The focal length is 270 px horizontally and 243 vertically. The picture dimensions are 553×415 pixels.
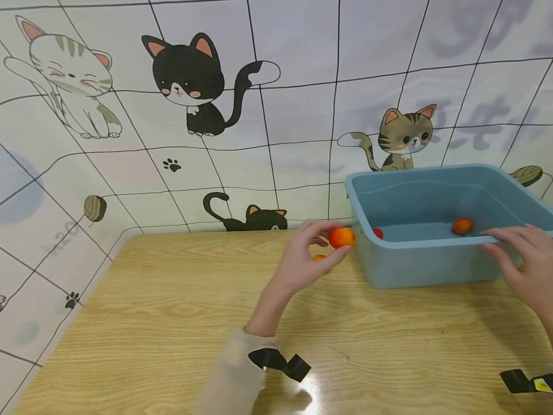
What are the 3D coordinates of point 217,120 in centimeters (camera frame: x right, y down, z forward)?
(-9.9, -16.3, 46.9)

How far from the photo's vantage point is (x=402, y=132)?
515mm

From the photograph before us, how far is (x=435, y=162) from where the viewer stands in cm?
56.2

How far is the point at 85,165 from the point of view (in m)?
0.551

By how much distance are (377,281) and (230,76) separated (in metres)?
0.467

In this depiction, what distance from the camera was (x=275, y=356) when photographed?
1.104ft

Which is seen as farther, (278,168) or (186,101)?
(278,168)

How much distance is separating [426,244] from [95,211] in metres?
0.651

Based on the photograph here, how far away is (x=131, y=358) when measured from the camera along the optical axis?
0.475 metres

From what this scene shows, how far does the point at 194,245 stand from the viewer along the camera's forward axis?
2.229 ft

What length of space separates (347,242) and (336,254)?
0.030 meters

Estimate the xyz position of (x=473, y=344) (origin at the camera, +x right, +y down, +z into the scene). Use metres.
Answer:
(0.324, 0.250, 0.433)

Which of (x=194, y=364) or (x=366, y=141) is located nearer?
(x=194, y=364)

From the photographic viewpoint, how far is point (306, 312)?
50.8 cm

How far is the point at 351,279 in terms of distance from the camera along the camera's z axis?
556 millimetres

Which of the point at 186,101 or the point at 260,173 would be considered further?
the point at 260,173

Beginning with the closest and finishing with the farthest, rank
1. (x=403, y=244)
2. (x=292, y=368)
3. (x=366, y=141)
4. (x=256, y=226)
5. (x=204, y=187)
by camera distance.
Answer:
(x=292, y=368) → (x=403, y=244) → (x=366, y=141) → (x=204, y=187) → (x=256, y=226)

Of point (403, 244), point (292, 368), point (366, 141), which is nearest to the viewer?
point (292, 368)

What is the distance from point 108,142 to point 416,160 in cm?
60.5

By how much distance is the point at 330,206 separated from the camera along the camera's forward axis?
0.644 meters

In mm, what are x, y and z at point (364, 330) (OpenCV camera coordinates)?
(154, 238, 467)

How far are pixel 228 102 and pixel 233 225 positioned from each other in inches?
13.61

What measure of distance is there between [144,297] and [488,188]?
75.5cm
